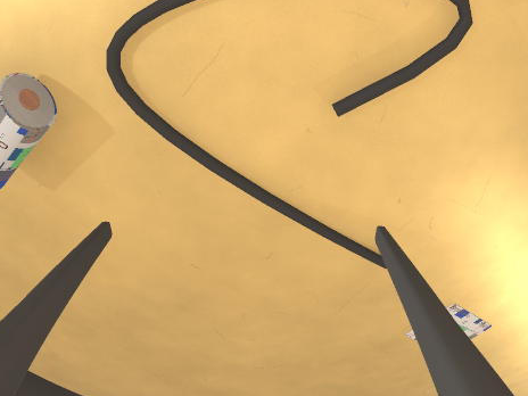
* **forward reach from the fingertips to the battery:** 33 mm
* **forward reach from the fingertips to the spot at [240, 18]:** 58 mm
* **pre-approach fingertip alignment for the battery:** left by 105 mm, then up by 26 mm
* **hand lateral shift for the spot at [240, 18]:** left by 3 mm
